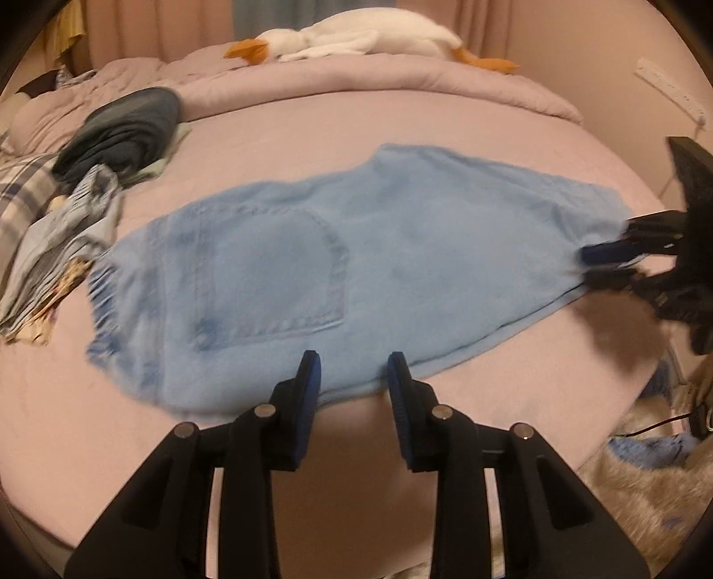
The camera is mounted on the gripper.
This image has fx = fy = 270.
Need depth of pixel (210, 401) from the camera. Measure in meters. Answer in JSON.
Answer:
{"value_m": 0.115}
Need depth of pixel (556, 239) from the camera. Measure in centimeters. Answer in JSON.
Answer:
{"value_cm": 19.6}
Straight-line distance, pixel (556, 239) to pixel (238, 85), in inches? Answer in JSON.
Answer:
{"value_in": 22.2}
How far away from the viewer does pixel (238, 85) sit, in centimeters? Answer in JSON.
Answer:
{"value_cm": 37.4}
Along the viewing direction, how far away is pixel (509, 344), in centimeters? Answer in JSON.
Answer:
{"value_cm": 14.9}
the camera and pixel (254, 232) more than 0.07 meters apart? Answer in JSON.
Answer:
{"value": true}
